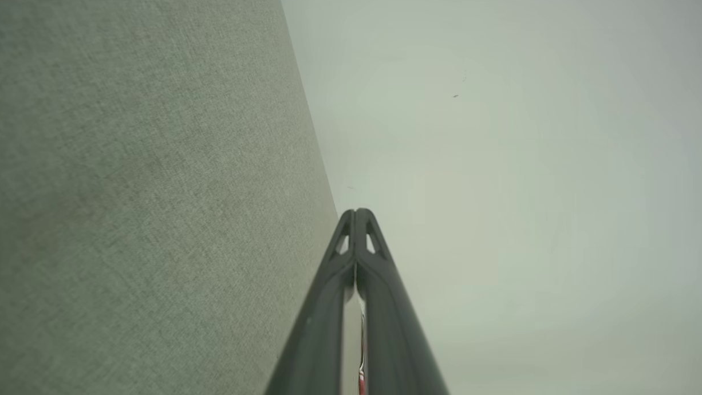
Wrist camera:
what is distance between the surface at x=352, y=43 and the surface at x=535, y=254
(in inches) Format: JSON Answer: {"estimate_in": 22.9}
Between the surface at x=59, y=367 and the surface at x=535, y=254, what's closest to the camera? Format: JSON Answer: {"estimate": "surface at x=59, y=367"}
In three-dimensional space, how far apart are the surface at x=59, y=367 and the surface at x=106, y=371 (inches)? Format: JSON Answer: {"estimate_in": 0.8}
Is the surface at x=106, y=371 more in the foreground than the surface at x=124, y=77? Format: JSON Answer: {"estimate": true}
